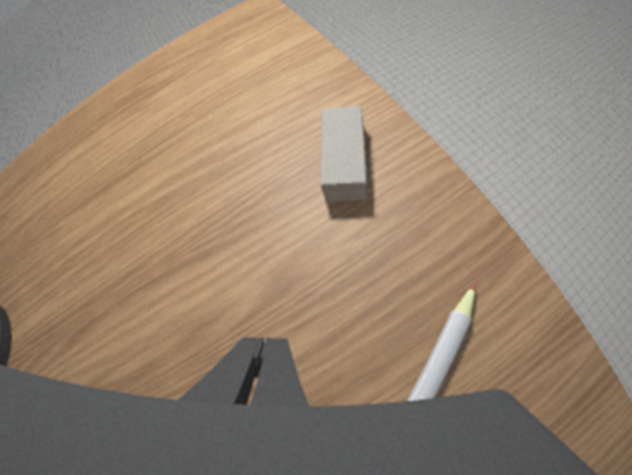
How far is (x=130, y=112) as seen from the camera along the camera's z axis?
377 mm

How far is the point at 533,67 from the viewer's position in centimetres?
108.8

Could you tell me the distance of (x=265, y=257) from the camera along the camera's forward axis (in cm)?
28.4

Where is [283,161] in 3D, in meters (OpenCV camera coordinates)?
(-0.028, -0.065, 0.313)

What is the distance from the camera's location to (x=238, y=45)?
0.386 metres

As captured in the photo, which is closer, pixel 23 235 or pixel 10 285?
pixel 10 285

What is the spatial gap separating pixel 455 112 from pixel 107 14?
213.4 cm

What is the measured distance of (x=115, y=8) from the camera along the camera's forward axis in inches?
69.77

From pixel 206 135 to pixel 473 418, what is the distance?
343 millimetres

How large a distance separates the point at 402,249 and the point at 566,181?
962 millimetres

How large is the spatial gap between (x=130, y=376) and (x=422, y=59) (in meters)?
1.287

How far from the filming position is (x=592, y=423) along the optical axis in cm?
19.4

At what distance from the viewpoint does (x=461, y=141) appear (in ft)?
3.369

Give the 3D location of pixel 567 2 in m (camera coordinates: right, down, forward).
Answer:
(1.201, -1.075, 1.200)

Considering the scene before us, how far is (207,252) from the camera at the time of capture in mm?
293

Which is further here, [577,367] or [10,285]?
[10,285]
